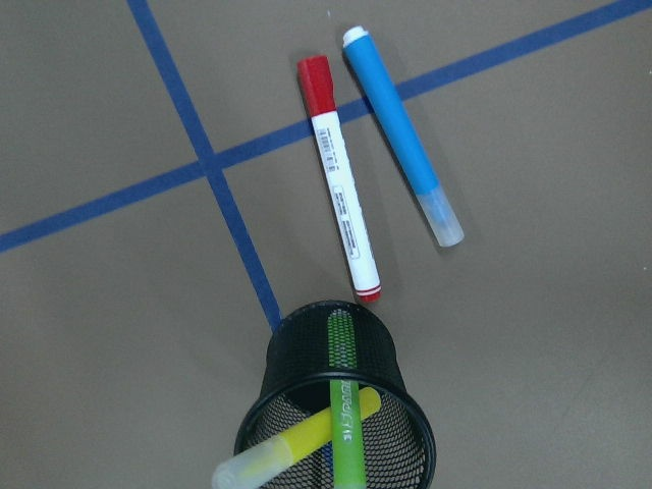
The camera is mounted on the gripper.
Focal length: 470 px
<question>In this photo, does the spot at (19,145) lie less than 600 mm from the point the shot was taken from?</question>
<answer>Yes.</answer>
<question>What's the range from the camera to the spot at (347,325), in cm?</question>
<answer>Approx. 26.3 cm.</answer>
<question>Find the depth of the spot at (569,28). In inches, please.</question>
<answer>Approx. 10.2 in.</answer>
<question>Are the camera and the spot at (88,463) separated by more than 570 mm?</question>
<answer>No.</answer>
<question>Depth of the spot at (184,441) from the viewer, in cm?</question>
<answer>Approx. 31.6 cm.</answer>
